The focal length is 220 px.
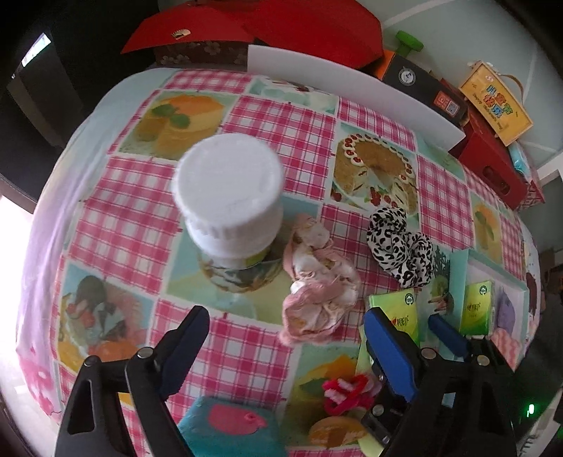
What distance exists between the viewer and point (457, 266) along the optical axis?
0.620ft

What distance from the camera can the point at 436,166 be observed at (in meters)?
0.240

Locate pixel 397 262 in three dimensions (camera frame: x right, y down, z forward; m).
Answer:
(0.092, 0.012, 0.160)

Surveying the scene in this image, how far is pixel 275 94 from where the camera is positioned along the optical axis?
22.0 cm

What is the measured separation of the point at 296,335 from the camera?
14.9 centimetres

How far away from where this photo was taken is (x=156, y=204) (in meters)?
0.170

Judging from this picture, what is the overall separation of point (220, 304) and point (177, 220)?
81 mm

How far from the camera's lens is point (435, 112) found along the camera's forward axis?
0.786 ft

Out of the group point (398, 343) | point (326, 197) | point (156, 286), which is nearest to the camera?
point (398, 343)

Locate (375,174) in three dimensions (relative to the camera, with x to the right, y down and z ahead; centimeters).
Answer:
(10.0, -8.1, 21.6)

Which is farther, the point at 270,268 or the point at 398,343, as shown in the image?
the point at 270,268

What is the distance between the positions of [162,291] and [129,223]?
0.236 ft

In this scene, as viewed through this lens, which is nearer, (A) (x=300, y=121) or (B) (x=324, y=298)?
(B) (x=324, y=298)

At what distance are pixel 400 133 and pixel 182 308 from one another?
1.084ft

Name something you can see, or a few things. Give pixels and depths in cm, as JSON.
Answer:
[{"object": "pink scrunchie", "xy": [317, 299], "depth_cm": 15.0}, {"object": "white pill bottle", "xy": [229, 197], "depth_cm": 8.2}]

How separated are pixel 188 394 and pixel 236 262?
0.128 m

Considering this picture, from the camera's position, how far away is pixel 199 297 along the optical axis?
16.1 cm

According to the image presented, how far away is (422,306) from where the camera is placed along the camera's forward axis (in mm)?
188
